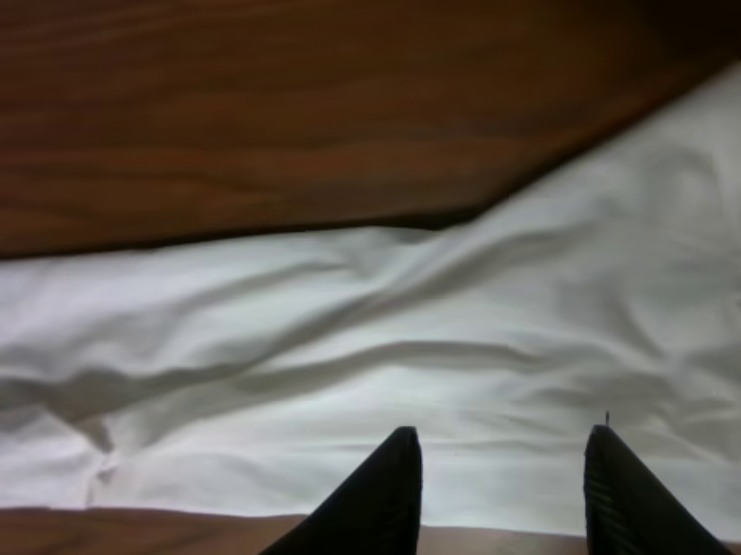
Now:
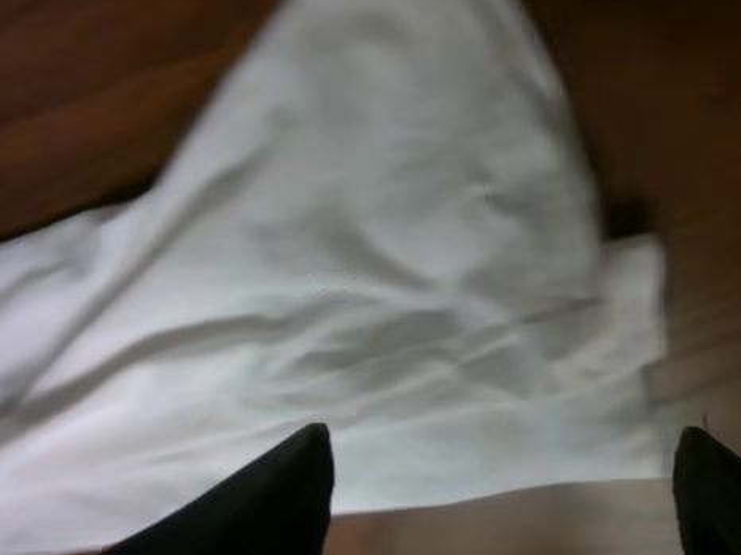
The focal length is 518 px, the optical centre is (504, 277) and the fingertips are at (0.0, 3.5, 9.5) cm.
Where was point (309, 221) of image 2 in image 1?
[592, 287]
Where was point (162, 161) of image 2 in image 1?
[480, 209]
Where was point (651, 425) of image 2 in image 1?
out of view
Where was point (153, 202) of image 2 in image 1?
[455, 238]
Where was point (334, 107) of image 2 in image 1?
[645, 210]
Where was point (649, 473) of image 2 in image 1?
out of view
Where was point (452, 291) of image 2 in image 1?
[677, 364]
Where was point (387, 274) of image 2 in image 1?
[636, 340]
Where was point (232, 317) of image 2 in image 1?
[485, 343]
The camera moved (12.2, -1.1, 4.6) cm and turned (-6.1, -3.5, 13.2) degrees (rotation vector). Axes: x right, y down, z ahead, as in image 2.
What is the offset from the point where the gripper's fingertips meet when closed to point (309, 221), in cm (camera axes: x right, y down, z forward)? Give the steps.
In image 1: (592, 287)
Lens distortion: small
With the camera's turn undone = (592, 287) rotated by (6.1, 3.5, -13.2) degrees = (619, 208)
Shift in x = 619 − 309 = 310 px
Pixels from centre = 619 − 504 = 115 px
Depth = (focal length × move right − pixels from centre × move ahead) / shift = (518 × 12.2 − 115 × 4.6) / 310 = (6319.6 − 529) / 310 = 5790.6 / 310 = 18.7 cm
Right of the camera = (x − centre x) × depth / focal length = (309 − 504) × 18.7 / 518 = -7.0 cm
Down from the camera = (y − centre y) × depth / focal length = (221 − 277) × 18.7 / 518 = -2.0 cm
Offset = (right, down, depth) − fingertips = (-7.0, -2.0, 18.7) − (0.0, 3.5, 9.5) = (-7.0, -5.5, 9.2) cm
Would closing now pinch that exact spot? no
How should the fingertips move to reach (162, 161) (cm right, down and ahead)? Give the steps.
In image 1: (480, 209)
Lens distortion: small
With the camera's turn undone = (480, 209) rotated by (6.1, 3.5, -13.2) degrees = (490, 156)
Shift in x = 490 − 162 = 328 px
Pixels from centre = 490 − 504 = -14 px
Depth = (focal length × move right − pixels from centre × move ahead) / shift = (518 × 12.2 − (-14) × 4.6) / 328 = (6319.6 − (-64.4)) / 328 = 6384 / 328 = 19.5 cm
Right of the camera = (x − centre x) × depth / focal length = (162 − 504) × 19.5 / 518 = -12.9 cm
Down from the camera = (y − centre y) × depth / focal length = (161 − 277) × 19.5 / 518 = -4.4 cm
Offset = (right, down, depth) − fingertips = (-12.9, -4.4, 19.5) − (0.0, 3.5, 9.5) = (-12.9, -7.9, 10.0) cm
Would closing now pinch that exact spot? no
